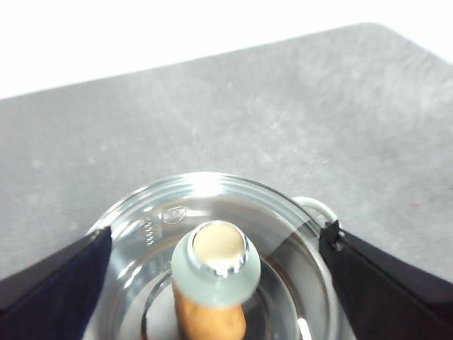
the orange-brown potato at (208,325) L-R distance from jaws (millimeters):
8 left
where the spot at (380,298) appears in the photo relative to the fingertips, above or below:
below
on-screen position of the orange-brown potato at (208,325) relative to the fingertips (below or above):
below
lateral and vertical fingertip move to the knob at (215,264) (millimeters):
1 left and 74 down
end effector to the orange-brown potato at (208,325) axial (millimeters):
112
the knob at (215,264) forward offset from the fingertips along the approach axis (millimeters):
82
